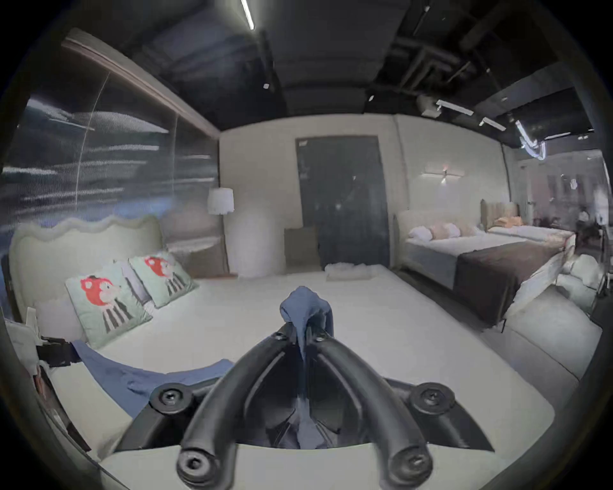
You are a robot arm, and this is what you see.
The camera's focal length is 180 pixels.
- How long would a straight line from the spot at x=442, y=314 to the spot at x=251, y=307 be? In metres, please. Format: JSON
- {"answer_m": 0.88}
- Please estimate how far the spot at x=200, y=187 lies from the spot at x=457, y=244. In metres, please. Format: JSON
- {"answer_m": 3.57}
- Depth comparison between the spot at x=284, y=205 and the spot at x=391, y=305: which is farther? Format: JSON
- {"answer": "spot at x=284, y=205"}
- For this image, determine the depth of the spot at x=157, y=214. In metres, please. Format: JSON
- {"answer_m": 1.41}
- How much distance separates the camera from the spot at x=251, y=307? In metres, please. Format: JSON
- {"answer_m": 0.86}
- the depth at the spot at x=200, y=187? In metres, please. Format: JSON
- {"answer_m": 2.27}
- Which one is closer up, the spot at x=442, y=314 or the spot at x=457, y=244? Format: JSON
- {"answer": "spot at x=442, y=314"}
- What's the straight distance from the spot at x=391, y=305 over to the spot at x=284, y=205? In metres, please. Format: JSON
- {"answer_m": 2.43}
